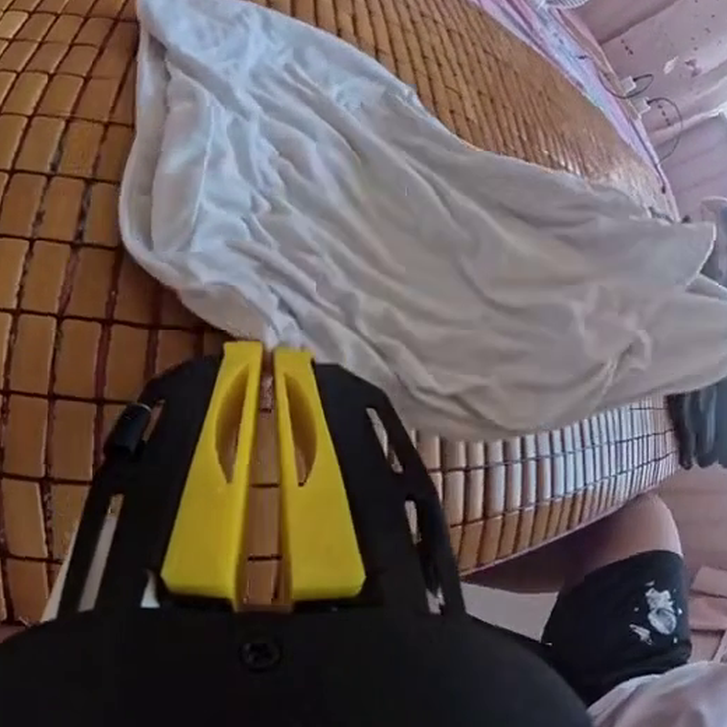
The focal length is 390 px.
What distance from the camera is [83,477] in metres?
0.167

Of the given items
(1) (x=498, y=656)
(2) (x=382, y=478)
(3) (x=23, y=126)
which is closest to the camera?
(1) (x=498, y=656)

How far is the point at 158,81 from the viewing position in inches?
8.21

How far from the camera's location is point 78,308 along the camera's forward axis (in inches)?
7.02

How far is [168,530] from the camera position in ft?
0.207

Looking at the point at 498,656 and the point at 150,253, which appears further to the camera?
the point at 150,253

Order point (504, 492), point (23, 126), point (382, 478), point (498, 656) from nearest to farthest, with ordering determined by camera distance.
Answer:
point (498, 656), point (382, 478), point (23, 126), point (504, 492)

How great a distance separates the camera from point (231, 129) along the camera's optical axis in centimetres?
23.0

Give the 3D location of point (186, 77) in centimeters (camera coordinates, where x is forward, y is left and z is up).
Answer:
(21.5, 11.7, 20.6)

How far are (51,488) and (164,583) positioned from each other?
0.543 ft

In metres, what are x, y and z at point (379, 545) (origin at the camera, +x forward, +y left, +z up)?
(0.070, -0.004, -0.034)

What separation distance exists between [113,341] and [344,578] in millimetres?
190

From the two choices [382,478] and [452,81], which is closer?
[382,478]

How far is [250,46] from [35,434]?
12.90 inches

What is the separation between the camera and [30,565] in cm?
14.3

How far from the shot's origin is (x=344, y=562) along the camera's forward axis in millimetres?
66

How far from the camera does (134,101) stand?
8.18 inches

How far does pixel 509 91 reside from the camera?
53.5 centimetres

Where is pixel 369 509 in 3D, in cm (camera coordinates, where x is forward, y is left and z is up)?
(7.6, -0.2, -2.9)

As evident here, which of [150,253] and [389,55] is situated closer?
[150,253]

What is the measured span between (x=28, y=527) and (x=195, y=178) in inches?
8.77

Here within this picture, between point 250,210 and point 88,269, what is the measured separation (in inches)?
4.22

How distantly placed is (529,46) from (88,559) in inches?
42.34
